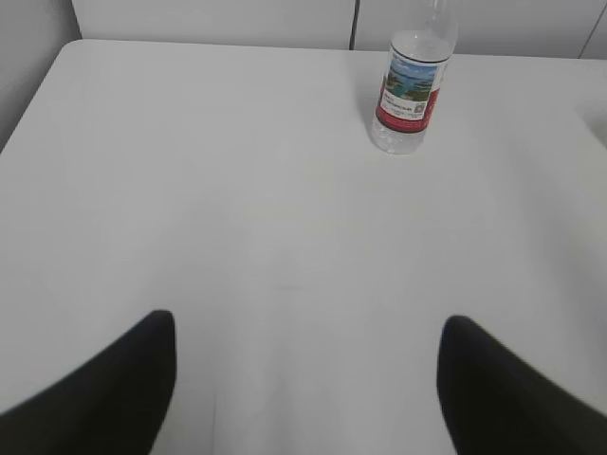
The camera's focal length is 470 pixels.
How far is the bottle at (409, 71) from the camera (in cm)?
47.9
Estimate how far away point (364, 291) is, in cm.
41.2
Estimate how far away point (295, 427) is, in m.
0.331
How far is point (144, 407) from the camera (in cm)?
9.6
